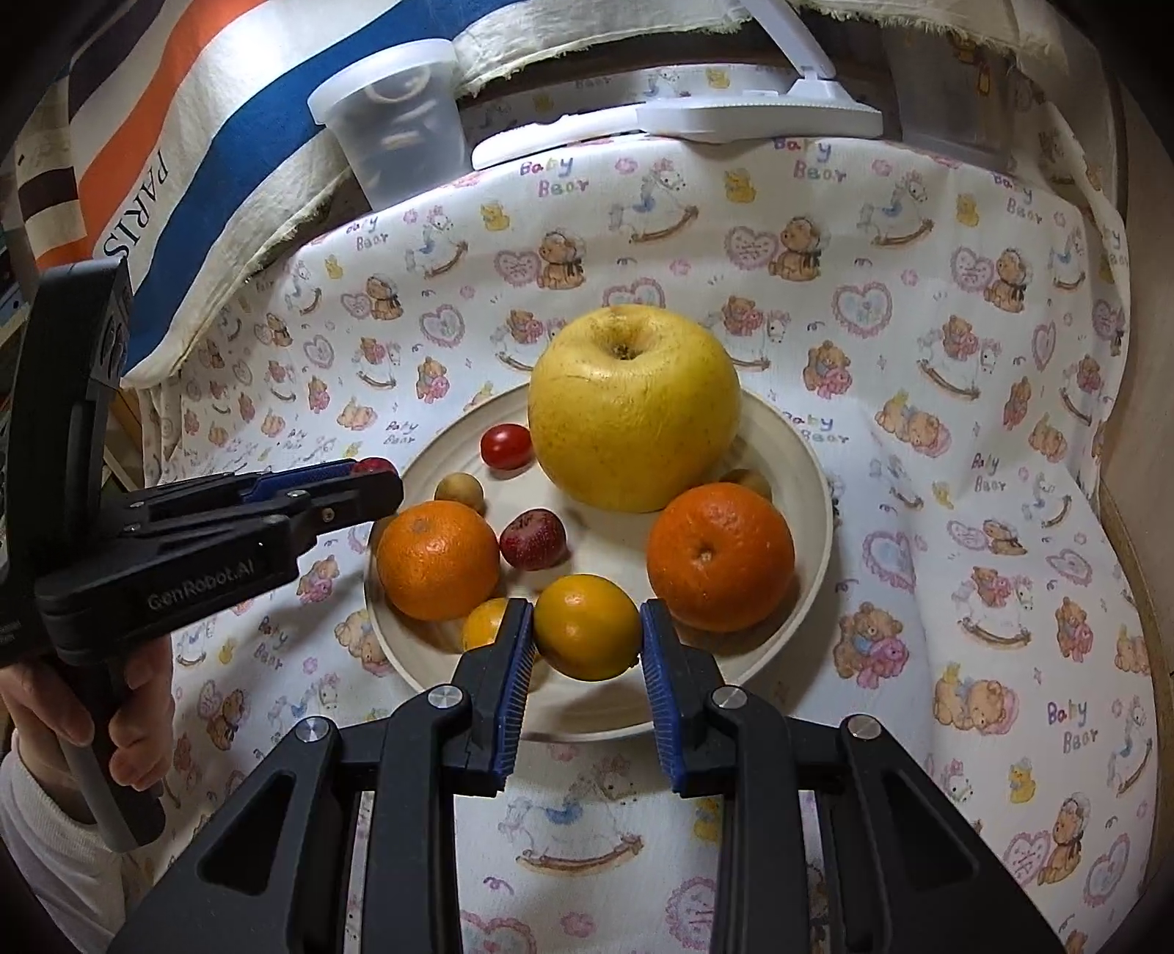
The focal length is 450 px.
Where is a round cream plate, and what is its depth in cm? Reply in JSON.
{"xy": [564, 710], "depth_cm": 13.6}
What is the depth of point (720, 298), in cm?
22.5
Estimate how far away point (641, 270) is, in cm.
22.6
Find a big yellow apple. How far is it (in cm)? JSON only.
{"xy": [633, 392], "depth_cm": 14.8}
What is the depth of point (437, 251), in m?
0.236
